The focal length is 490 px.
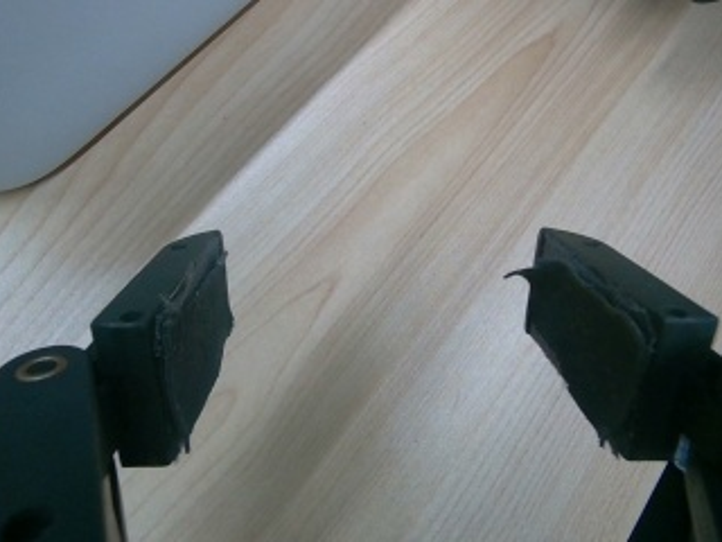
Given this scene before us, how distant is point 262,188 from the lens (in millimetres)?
171

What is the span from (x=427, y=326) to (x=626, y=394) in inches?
3.65

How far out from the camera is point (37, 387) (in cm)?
6.5

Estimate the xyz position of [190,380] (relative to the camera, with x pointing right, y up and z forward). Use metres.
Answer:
(-0.029, -0.019, 0.082)

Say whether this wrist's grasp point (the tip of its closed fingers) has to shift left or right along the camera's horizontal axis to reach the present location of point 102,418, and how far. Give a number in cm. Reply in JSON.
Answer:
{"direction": "left", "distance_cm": 4.1}

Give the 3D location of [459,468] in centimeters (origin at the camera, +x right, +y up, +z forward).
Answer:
(3.1, -6.2, 15.5)

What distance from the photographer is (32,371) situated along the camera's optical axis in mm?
70

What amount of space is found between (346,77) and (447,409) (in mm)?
127

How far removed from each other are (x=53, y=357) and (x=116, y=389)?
0.01 m

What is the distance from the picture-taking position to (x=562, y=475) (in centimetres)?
15.9

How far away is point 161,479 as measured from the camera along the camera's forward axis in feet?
0.47

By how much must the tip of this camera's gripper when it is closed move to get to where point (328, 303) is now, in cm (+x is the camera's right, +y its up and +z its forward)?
(-1.7, -0.3, 5.0)

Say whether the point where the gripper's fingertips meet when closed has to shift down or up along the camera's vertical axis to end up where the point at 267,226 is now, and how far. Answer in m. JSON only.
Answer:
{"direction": "up", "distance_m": 0.023}

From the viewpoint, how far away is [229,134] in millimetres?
175

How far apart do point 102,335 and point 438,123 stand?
0.499 feet

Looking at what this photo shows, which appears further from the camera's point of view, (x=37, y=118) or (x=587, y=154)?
(x=587, y=154)

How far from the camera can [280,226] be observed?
0.17 meters

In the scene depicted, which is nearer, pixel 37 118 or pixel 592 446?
pixel 37 118

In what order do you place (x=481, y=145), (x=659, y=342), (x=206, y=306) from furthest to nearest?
1. (x=481, y=145)
2. (x=206, y=306)
3. (x=659, y=342)

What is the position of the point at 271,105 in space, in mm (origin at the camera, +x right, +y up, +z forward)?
(-33, 62, 181)

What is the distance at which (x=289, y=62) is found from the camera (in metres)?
0.19

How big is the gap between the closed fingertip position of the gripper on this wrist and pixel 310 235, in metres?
0.06

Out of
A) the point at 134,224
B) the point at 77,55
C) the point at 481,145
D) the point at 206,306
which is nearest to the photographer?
the point at 206,306

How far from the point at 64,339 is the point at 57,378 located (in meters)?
0.10

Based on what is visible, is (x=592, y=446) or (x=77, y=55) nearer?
(x=77, y=55)

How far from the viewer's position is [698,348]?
0.07 metres

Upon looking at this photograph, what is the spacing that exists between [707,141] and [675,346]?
178 mm
